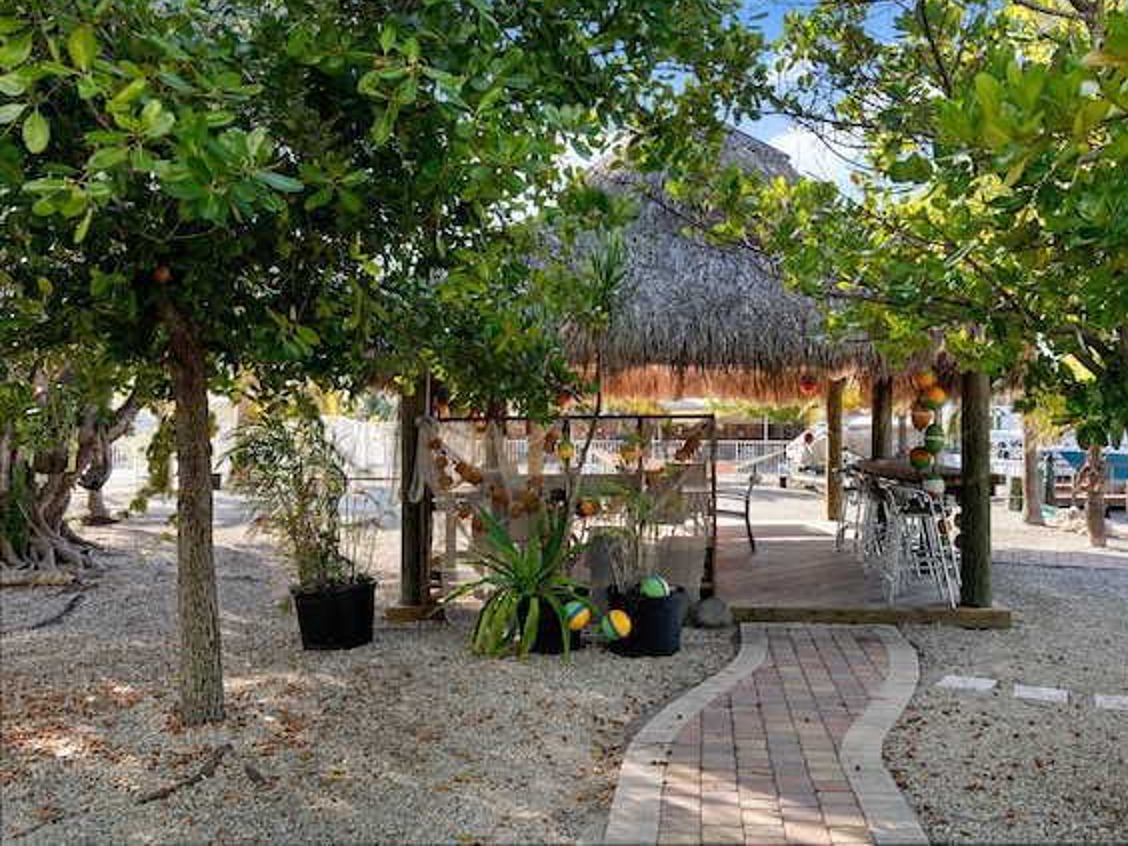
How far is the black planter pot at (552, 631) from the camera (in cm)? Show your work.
Edge pixels: (521, 631), (578, 632)
Physical span ~ 32.5 cm
Span in the image = sqrt((578 - 521)**2 + (632 - 631)**2) = 57 px
Focal length ~ 900 px
Depth = focal length * physical span / span in the image = 900 * 32.5 / 57 = 513.2 cm
